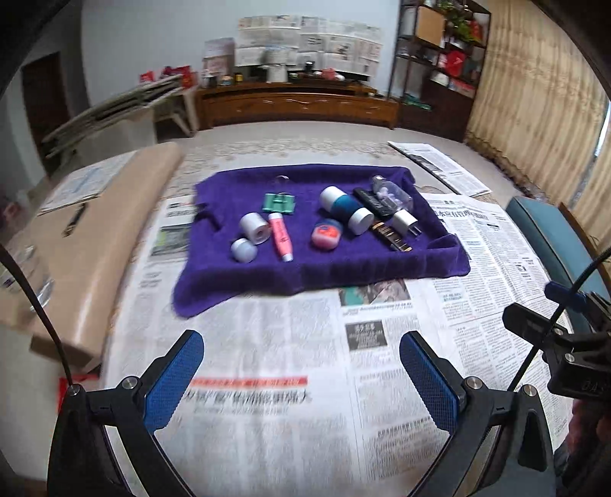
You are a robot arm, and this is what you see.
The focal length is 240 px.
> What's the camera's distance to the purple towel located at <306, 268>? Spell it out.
twenty-four centimetres
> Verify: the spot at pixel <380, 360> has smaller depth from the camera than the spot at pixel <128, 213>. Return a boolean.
true
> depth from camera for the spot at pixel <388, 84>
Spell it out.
one hundred eighty-two centimetres
